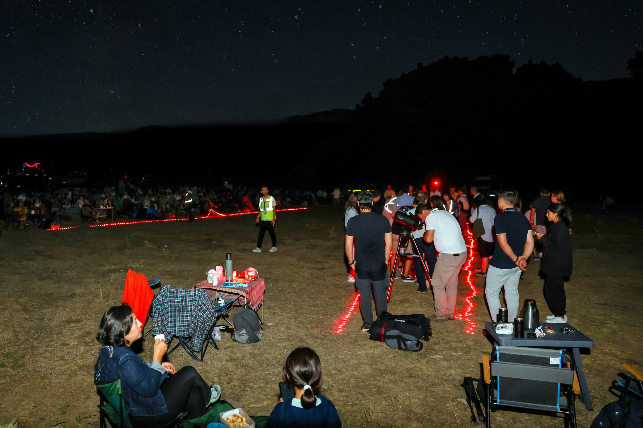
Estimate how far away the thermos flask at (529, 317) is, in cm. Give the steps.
Edge pixels: (527, 299), (533, 330)
Physical size ≈ 28.9 cm
Size in pixels = √((533 - 527)² + (330 - 299)²) = 32 px
Focal length ≈ 440 px
Depth = focal length · physical size / size in pixels = 440 · 28.9 / 32 = 397.4 cm
